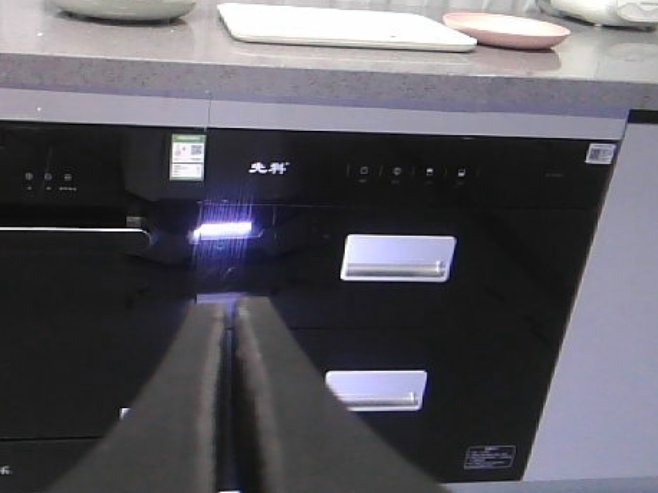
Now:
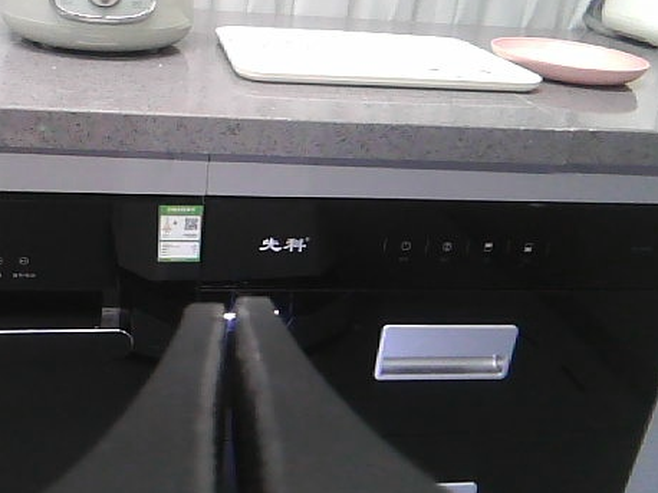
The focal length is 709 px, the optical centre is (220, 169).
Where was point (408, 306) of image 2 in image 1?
[366, 220]
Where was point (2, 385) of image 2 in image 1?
[49, 277]
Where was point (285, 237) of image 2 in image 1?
[269, 162]
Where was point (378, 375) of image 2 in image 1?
[344, 277]
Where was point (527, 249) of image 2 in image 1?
[461, 174]
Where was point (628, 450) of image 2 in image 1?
[552, 347]
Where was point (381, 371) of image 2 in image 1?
[346, 273]
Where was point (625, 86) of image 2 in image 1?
[550, 50]
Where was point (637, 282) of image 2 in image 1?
[550, 203]
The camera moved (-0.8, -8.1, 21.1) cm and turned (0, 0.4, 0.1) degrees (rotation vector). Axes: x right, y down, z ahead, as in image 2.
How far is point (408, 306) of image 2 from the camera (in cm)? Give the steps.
In image 1: (366, 220)
Lens distortion: small
With the camera's turn undone = (366, 220) rotated by (0, -0.4, -0.1) degrees = (361, 220)
Shift in y = 220 - 306 = -86 px
Pixels from centre = 220 - 169 = 51 px
Depth = (focal length * move down - pixels from centre * move ahead) / shift = (709 * (-8.1) - 51 * 21.1) / (-86) = (-5742.9 - 1076.1) / (-86) = -6819 / (-86) = 79.3 cm
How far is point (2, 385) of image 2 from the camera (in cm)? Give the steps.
In image 1: (49, 277)
Lens distortion: small
With the camera's turn undone = (49, 277) rotated by (0, -0.4, -0.1) degrees = (44, 277)
Shift in y = 277 - 385 = -108 px
Pixels from centre = 277 - 169 = 108 px
Depth = (focal length * move down - pixels from centre * move ahead) / shift = (709 * (-8.1) - 108 * 21.1) / (-108) = (-5742.9 - 2278.8) / (-108) = -8021.7 / (-108) = 74.3 cm
